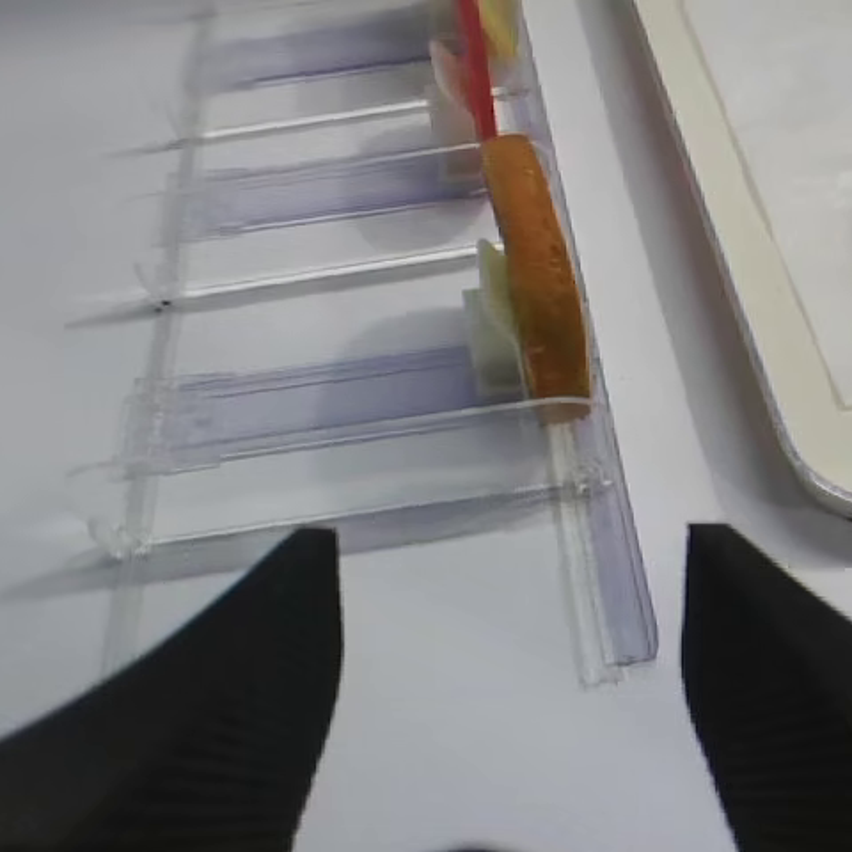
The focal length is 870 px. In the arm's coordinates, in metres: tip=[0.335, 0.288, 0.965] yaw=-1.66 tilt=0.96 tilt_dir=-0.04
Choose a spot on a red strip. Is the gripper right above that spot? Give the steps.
Red strip: pixel (481, 107)
Where the gripper would land: (544, 787)
Offset right in the image ~ -0.016 m
Offset up in the image ~ 0.243 m
Image right, in the arm's axes = (cos(yaw), sin(yaw)) = (cos(-1.66), sin(-1.66)) = (-0.089, -0.996)
Image up, in the arm's axes = (-sin(yaw), cos(yaw)) = (0.996, -0.089)
Move = offset right * image right + offset up * image up = -0.016 * (-0.089, -0.996) + 0.243 * (0.996, -0.089) = (0.243, -0.006) m
Target = tip + move = (0.335, 0.288) + (0.243, -0.006) = (0.578, 0.282) m
Distance to move = sqrt(0.243**2 + (-0.006)**2) = 0.243 m
Lined up (within 0.02 m)? 0.243 >= 0.02, so no
